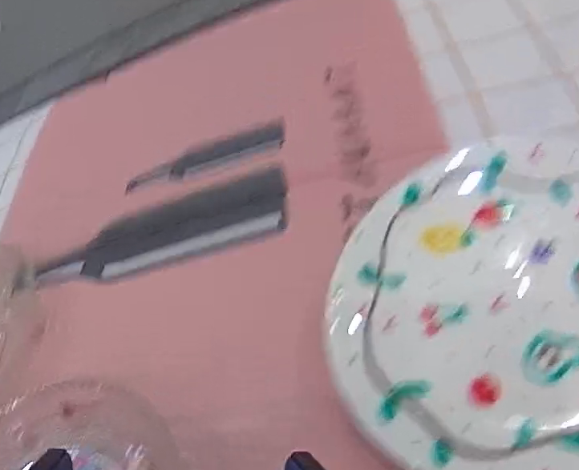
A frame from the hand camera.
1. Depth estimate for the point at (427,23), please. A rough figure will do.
Somewhere near 0.33 metres.
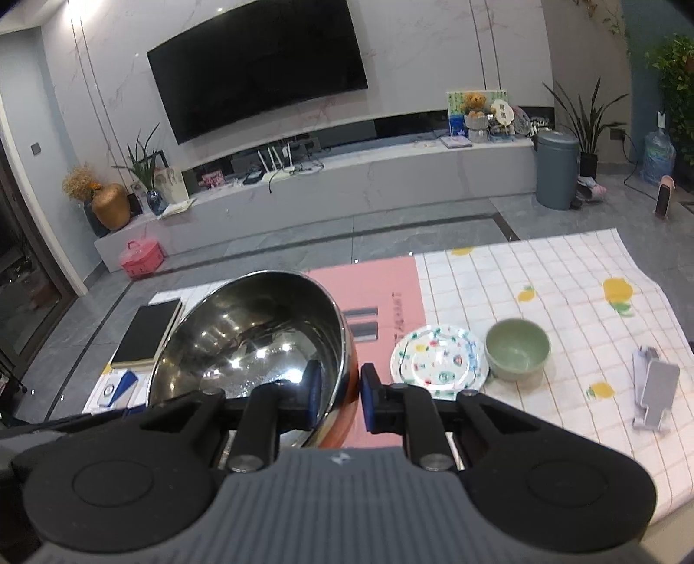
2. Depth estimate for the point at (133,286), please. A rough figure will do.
Somewhere near 1.84 metres.
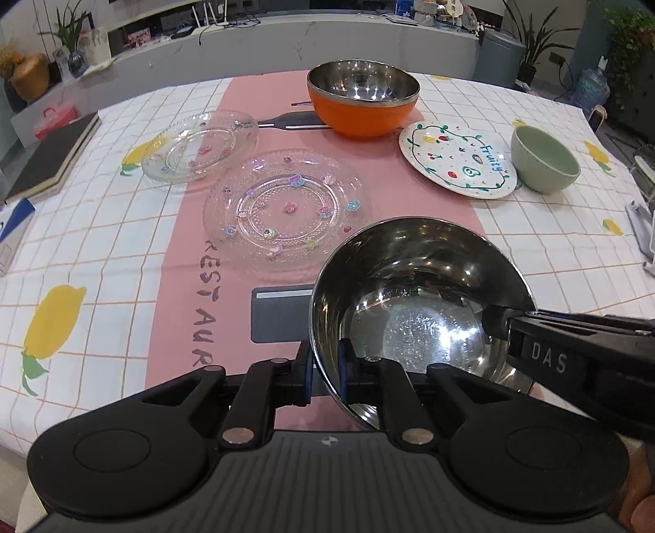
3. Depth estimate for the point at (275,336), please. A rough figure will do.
Somewhere near 0.21 metres.
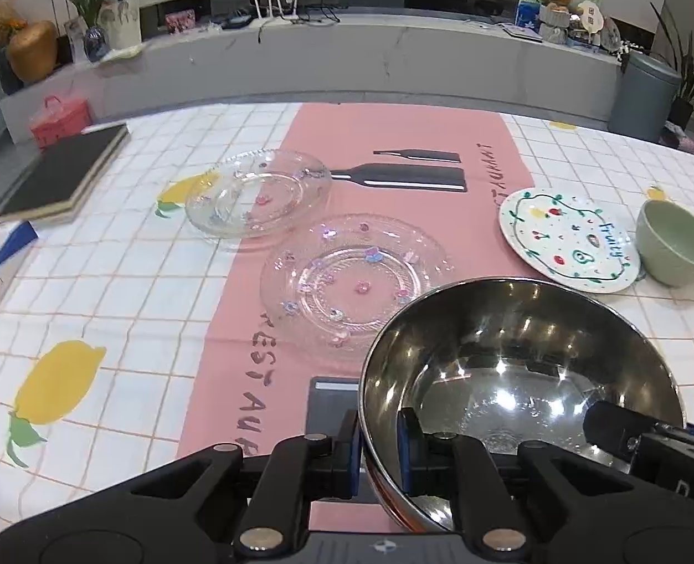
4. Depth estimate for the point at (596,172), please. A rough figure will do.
Somewhere near 0.44 metres.
